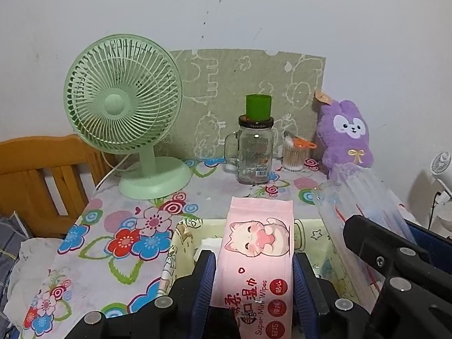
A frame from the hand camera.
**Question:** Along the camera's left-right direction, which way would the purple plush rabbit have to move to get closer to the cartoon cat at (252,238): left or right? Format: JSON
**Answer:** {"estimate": "left"}

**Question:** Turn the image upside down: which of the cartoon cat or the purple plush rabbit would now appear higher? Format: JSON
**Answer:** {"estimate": "the cartoon cat"}

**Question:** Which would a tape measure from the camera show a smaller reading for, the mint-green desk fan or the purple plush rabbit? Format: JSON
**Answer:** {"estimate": "the mint-green desk fan"}

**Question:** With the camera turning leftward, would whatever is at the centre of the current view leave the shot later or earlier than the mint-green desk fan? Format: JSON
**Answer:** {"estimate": "earlier"}

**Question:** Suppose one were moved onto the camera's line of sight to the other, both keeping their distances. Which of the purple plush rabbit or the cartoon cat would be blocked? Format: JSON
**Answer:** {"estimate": "the purple plush rabbit"}

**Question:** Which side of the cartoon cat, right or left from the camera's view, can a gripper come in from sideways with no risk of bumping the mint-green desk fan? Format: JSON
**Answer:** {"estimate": "right"}

